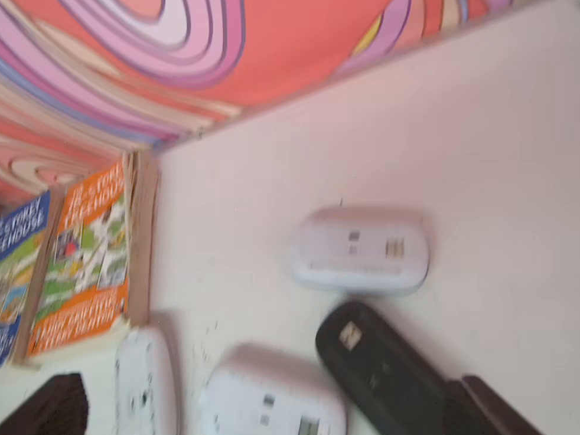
[INFO] the book seen at [95, 285] from gripper fingertips: 35.7 cm.
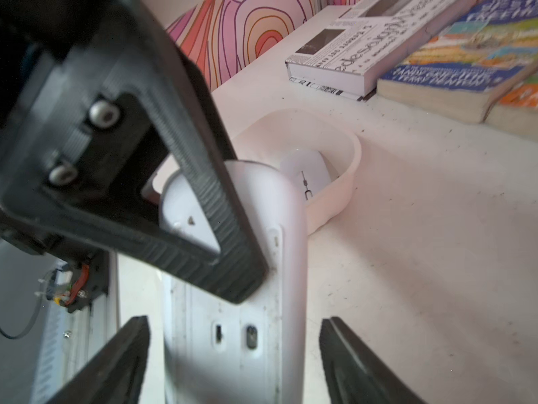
[INFO] the book seen at [506, 38] from gripper fingertips: 42.5 cm.
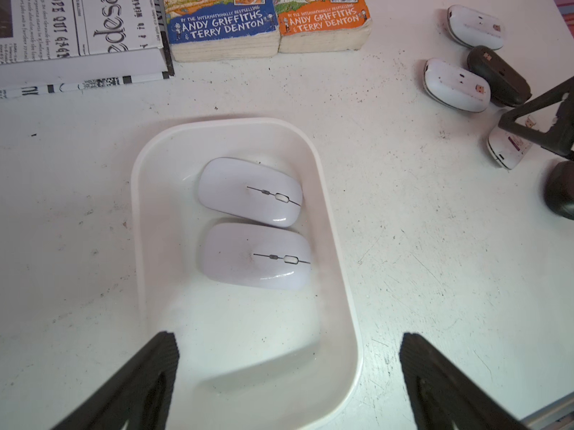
[INFO] the white mouse seen at [454, 85] from gripper fingertips: 39.9 cm.
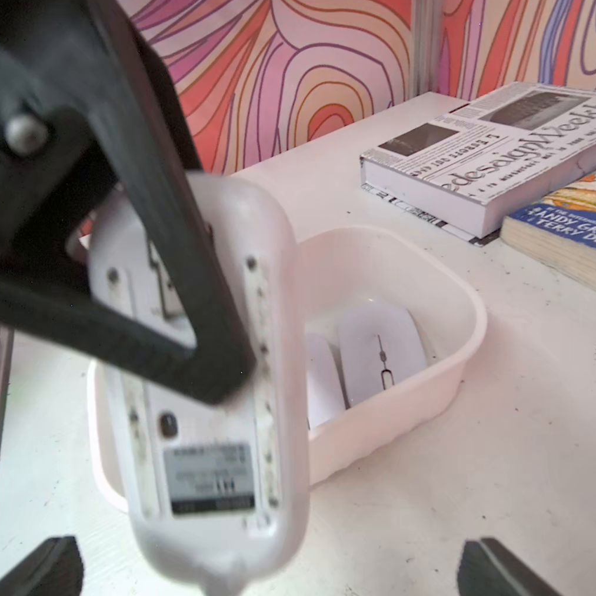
[INFO] the white mouse seen at [380, 343] from gripper fingertips: 20.7 cm.
